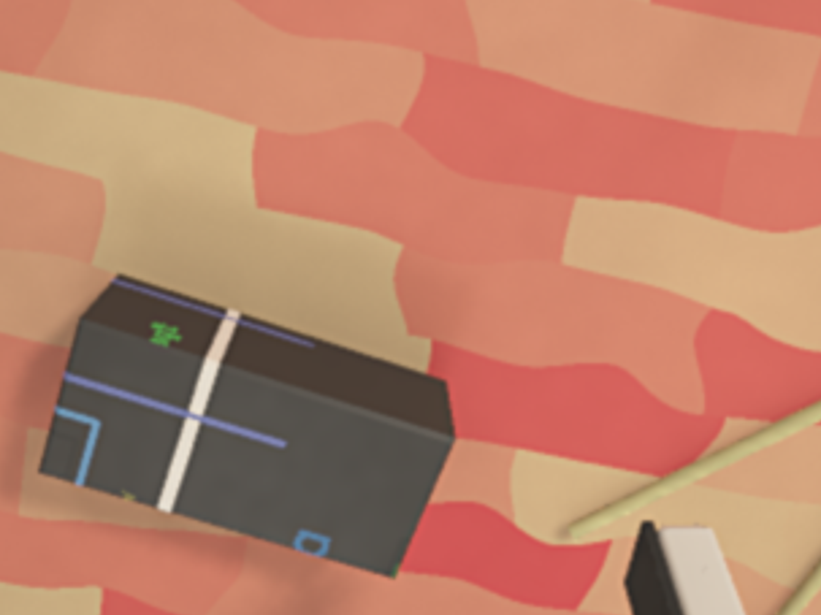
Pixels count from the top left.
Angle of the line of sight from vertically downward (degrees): 22 deg
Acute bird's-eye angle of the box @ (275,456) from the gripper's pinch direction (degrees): 20 deg
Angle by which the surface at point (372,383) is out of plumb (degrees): 0 deg
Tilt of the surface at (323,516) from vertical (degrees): 90 deg
